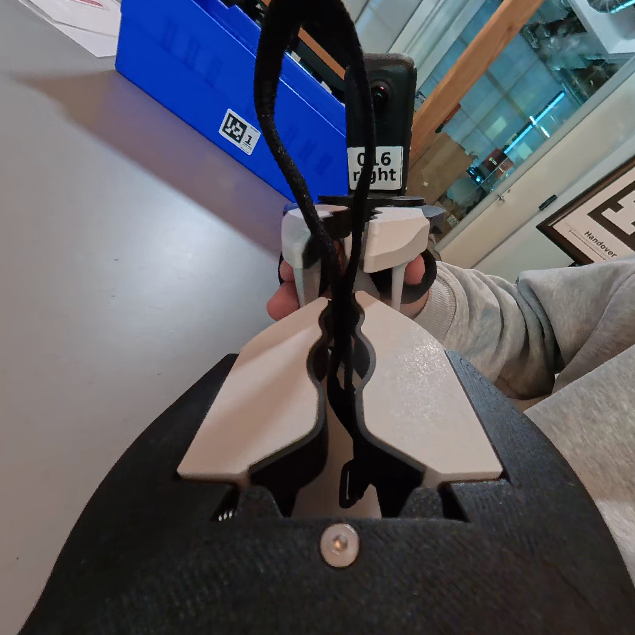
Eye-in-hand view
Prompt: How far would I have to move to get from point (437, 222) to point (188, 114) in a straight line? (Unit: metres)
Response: 0.339 m

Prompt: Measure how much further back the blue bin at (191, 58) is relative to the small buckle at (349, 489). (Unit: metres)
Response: 0.142 m

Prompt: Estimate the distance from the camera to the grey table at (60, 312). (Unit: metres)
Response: 0.174 m

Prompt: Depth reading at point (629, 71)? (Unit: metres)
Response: 2.718 m

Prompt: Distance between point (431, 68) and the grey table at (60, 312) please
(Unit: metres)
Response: 6.314 m

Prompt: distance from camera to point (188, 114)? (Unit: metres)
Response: 0.380 m

